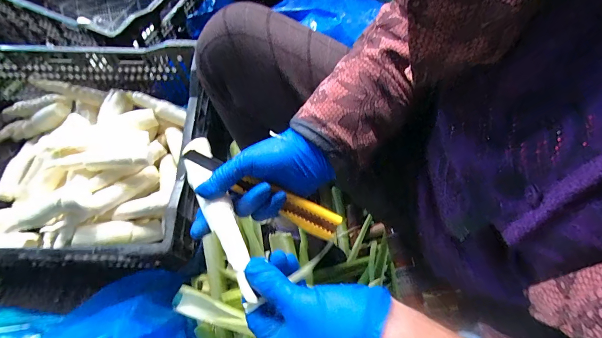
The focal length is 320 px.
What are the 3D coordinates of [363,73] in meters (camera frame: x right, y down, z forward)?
(0.064, -0.098, 0.330)

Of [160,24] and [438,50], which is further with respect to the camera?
[160,24]

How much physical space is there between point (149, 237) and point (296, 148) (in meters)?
0.44

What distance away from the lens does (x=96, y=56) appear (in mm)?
615

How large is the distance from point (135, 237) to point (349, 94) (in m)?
0.50

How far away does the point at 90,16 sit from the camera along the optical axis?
0.92 meters

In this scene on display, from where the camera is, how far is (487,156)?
0.24m

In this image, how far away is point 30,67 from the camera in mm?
641

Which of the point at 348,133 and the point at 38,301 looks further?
the point at 38,301

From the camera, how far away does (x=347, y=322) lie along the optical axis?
0.24m

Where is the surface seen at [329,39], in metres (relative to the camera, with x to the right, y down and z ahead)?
(0.037, -0.169, 0.423)

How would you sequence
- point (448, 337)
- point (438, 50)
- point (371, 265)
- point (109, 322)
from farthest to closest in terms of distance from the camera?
1. point (371, 265)
2. point (109, 322)
3. point (448, 337)
4. point (438, 50)

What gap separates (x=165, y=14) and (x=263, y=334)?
73.5 cm

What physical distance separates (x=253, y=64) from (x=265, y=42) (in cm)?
3.0

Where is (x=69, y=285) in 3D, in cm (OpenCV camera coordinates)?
(-45.8, 23.0, 64.0)

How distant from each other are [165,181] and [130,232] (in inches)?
4.44

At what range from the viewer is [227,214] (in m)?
0.33

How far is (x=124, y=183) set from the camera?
60.2cm

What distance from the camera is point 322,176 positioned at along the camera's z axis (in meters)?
0.34

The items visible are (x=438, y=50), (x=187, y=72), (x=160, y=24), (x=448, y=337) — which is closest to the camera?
(x=438, y=50)

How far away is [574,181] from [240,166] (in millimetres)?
256

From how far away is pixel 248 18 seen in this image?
1.255ft

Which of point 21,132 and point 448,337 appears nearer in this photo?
point 448,337
